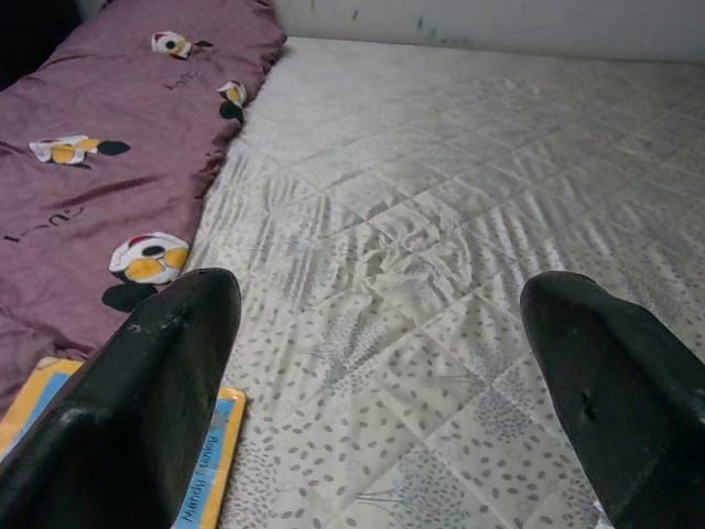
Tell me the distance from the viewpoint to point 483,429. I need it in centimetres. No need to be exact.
41 cm
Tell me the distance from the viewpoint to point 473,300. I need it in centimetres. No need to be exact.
53 cm
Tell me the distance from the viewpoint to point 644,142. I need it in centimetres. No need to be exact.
88 cm
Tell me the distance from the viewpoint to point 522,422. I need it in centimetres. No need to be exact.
42 cm
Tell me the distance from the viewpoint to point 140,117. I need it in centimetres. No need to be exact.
81 cm
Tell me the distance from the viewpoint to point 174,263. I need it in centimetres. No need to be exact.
55 cm
